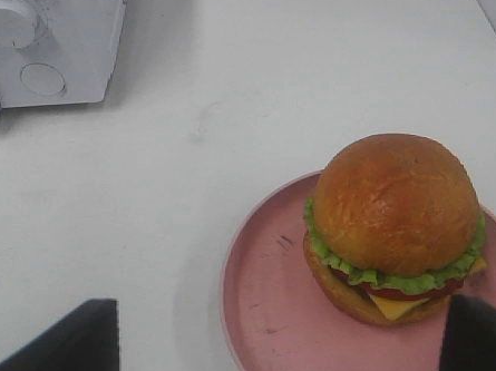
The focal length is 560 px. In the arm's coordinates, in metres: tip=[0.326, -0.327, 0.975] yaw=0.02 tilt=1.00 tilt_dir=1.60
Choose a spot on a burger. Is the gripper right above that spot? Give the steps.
Burger: pixel (397, 221)
Spot straight below the gripper: below the image
Error right in the image ≈ 0.066 m
Error up in the image ≈ 0.121 m
Image right, in the arm's axes = (cos(yaw), sin(yaw)) = (cos(0.02), sin(0.02)) = (1.000, 0.020)
Image up, in the arm's axes = (-sin(yaw), cos(yaw)) = (-0.020, 1.000)
Move = error right · image right + error up · image up = 0.066 · (1.000, 0.020) + 0.121 · (-0.020, 1.000) = (0.064, 0.122) m
New position = tip + move = (0.326, -0.327) + (0.064, 0.122) = (0.390, -0.205) m
Distance to move = √(0.064² + 0.122²) = 0.138 m
Lined up (within 0.02 m)? 0.138 ≥ 0.02, so no
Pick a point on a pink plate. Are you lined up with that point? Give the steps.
Pink plate: pixel (291, 328)
Spot straight below the gripper: below the image
Error right in the image ≈ 0.009 m
Error up in the image ≈ 0.098 m
Image right, in the arm's axes = (cos(yaw), sin(yaw)) = (cos(0.02), sin(0.02)) = (1.000, 0.020)
Image up, in the arm's axes = (-sin(yaw), cos(yaw)) = (-0.020, 1.000)
Move = error right · image right + error up · image up = 0.009 · (1.000, 0.020) + 0.098 · (-0.020, 1.000) = (0.007, 0.098) m
New position = tip + move = (0.326, -0.327) + (0.007, 0.098) = (0.333, -0.229) m
Distance to move = √(0.007² + 0.098²) = 0.098 m
Lined up (within 0.02 m)? 0.098 ≥ 0.02, so no
